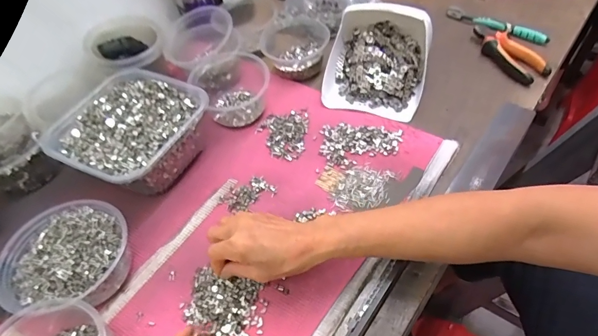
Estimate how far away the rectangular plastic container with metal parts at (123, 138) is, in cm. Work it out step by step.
Edge pixels: (68, 112), (198, 155)
Physical span parallel to the image plane: about 19.1 cm
Span in the image = sqrt((198 - 68)^2 + (155 - 112)^2) = 137 px
Focal length: about 370 px
Depth = focal length * physical span / span in the image = 370 * 19.1 / 137 = 51.6 cm
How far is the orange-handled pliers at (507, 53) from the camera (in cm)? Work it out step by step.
Edge pixels: (472, 28), (549, 75)
Physical span parallel to the image plane: about 14.9 cm
Span in the image = sqrt((549 - 472)^2 + (75 - 28)^2) = 90 px
Depth = focal length * physical span / span in the image = 370 * 14.9 / 90 = 61.3 cm
